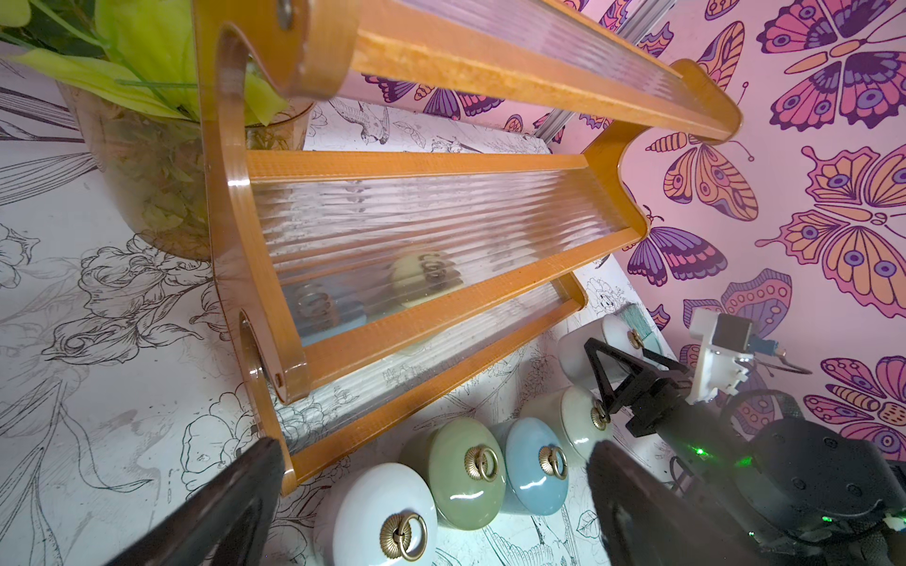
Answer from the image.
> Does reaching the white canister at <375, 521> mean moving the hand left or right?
left
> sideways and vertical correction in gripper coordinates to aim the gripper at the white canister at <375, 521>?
4.0 centimeters to the left and 13.9 centimeters down
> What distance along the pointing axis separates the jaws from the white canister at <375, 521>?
5.5 centimeters
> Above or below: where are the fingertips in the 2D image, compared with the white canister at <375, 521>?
above
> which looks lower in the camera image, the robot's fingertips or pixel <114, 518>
pixel <114, 518>
